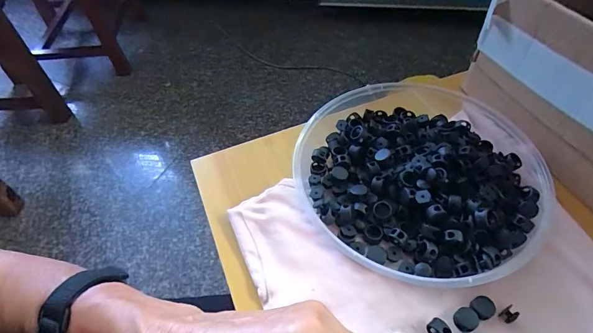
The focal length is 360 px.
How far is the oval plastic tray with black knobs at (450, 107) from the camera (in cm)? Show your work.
Opposite edges: (296, 184), (554, 184)
Actual size ≈ 25.7 cm
Size in pixels = 554 - 296 = 258 px
Distance = focal length * actual size / size in pixels = 360 * 25.7 / 258 = 35.9 cm
